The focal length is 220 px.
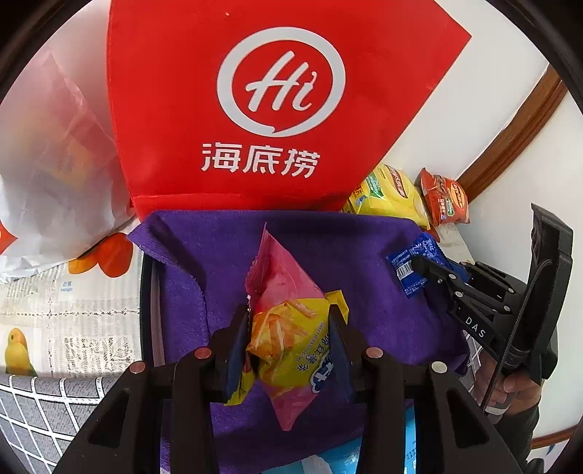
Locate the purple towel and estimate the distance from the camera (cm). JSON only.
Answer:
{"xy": [204, 255], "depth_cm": 19.6}

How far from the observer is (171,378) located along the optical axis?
0.208ft

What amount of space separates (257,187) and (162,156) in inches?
3.39

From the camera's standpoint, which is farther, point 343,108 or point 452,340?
point 452,340

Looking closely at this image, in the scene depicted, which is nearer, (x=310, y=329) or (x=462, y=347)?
(x=310, y=329)

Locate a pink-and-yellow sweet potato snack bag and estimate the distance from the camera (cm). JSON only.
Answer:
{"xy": [288, 321], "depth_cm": 10.2}

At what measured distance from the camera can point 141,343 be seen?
0.393ft

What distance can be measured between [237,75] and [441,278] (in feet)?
0.719

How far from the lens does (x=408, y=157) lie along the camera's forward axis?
0.354 meters

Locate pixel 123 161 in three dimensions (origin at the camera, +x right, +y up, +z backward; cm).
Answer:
(-12.1, 6.8, -12.4)

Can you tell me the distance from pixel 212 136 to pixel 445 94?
1.186ft

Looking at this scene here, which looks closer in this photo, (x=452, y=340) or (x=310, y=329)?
(x=310, y=329)

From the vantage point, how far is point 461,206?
1.313 ft

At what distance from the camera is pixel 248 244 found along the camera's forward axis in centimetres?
21.4

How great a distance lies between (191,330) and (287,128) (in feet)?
0.554

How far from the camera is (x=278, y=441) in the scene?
0.414ft

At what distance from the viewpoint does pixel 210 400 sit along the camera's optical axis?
0.203 ft

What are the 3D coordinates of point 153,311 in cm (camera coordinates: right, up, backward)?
(-10.4, -4.6, -14.8)

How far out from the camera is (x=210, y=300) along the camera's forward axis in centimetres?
17.9
